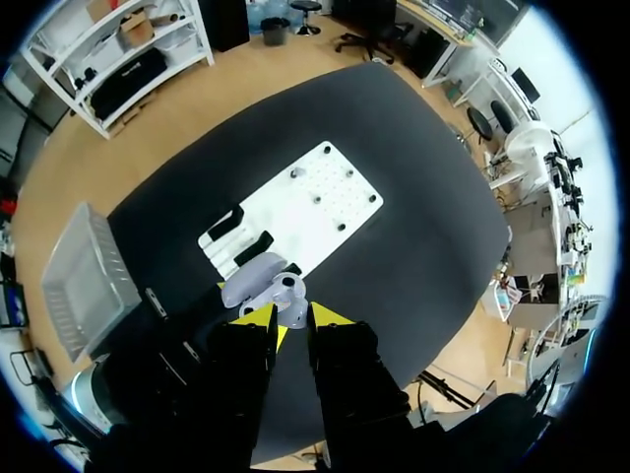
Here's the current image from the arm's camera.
further back: the case at [251, 276] or the spot at [145, 161]: The spot at [145, 161].
further back: the spot at [347, 173] or the spot at [146, 150]: The spot at [146, 150].
further back: the spot at [234, 90] or the spot at [172, 257]: The spot at [234, 90].
further back: the spot at [409, 339] or the spot at [247, 111]: The spot at [247, 111].
the spot at [172, 257]–the case at [251, 276] distance: 10.8 in.
